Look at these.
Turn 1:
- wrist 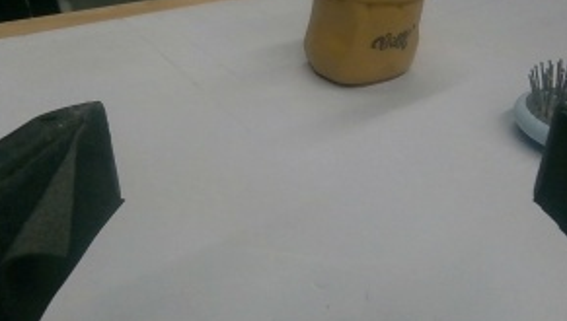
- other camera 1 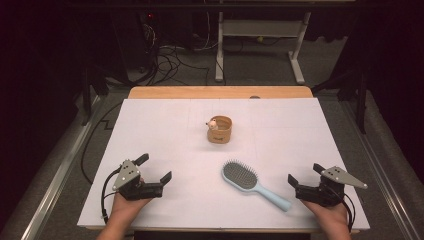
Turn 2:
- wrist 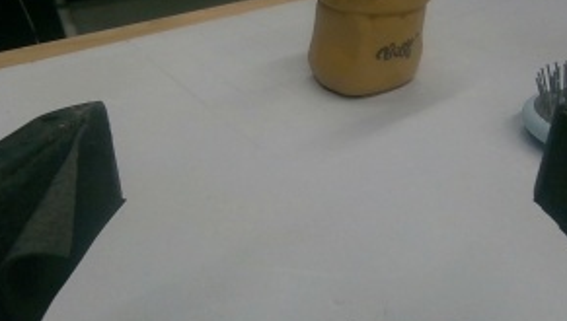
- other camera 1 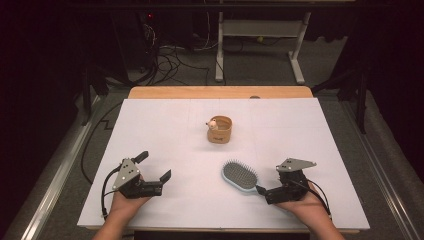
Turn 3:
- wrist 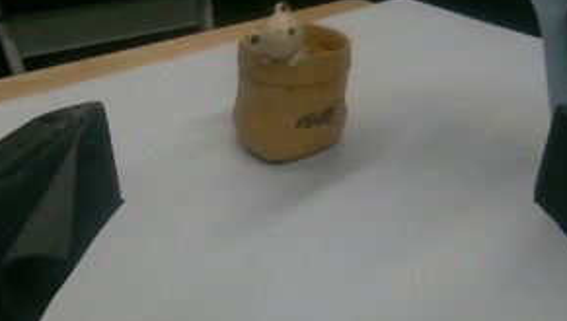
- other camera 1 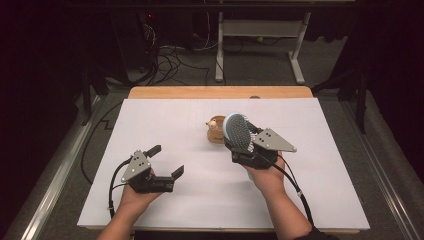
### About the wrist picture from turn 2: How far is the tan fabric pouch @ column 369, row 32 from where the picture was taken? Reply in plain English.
Somewhere near 10.5 in.

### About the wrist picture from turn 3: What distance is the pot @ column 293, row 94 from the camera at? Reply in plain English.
I'd say 10.5 in.

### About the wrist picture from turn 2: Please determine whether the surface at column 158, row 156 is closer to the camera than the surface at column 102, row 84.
Yes

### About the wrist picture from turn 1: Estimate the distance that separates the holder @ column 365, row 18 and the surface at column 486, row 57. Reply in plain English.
Roughly 5.6 in.

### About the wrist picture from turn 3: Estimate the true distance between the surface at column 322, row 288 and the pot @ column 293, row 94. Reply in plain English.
4.7 in

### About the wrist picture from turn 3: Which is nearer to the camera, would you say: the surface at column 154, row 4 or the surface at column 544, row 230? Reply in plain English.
The surface at column 544, row 230 is closer.

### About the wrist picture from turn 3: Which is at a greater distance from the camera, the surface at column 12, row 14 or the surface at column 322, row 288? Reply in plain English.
The surface at column 12, row 14 is further away.

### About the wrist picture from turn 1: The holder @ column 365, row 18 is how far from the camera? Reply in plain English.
Estimated at 10.4 in.

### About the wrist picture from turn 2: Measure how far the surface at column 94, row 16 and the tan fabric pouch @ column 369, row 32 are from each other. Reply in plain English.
Straight line: 61.2 in.

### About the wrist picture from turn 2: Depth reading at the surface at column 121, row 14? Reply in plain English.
The camera is 63.4 in from the surface at column 121, row 14.

